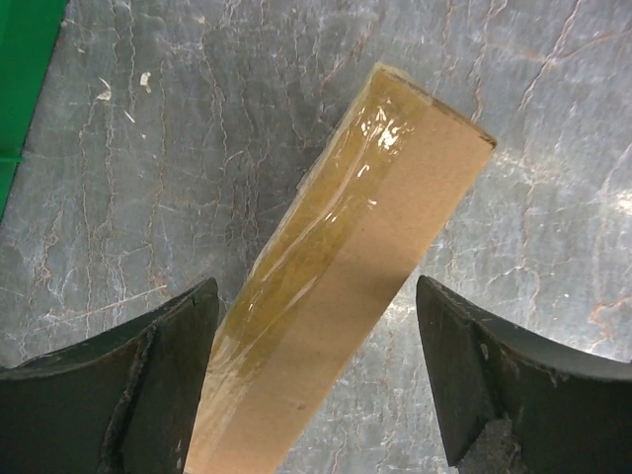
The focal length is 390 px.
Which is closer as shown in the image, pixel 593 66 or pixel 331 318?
pixel 331 318

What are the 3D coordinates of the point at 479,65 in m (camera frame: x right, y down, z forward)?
(0.090, -0.098, 0.219)

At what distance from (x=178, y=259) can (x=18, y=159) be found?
3.96 inches

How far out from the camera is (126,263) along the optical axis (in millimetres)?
239

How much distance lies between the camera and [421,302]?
14.2cm

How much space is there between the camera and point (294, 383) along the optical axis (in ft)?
0.51

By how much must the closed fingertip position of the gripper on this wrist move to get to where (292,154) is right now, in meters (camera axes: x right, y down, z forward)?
(-0.015, -0.068, 0.078)

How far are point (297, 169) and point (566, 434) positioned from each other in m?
0.19

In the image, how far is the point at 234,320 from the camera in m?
0.15

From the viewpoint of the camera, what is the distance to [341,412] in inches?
10.27

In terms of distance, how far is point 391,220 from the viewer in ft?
0.46

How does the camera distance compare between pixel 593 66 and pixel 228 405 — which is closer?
pixel 228 405

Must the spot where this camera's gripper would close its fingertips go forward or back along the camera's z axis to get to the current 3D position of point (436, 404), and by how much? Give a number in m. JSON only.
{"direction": "back", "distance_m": 0.026}

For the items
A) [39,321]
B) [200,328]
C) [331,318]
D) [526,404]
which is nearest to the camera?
[526,404]

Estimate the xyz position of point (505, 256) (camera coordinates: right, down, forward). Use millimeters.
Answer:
(114, 11, 241)

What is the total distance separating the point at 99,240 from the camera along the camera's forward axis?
0.775ft

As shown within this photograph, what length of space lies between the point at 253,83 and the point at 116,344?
0.17m

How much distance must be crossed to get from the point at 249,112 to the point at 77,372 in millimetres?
185

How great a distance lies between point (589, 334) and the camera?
252mm

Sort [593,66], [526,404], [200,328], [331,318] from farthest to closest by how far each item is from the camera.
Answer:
[593,66], [331,318], [200,328], [526,404]

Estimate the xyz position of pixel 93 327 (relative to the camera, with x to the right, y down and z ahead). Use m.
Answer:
(-0.147, 0.058, 0.247)

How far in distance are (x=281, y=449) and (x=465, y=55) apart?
0.22 meters

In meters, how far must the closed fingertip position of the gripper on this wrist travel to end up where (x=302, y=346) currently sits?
0.02

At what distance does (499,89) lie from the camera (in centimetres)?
22.2

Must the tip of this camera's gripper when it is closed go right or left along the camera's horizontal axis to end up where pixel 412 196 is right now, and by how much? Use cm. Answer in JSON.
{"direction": "right", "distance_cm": 3.5}

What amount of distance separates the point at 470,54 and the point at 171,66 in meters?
0.17

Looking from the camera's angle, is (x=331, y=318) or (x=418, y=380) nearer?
(x=331, y=318)
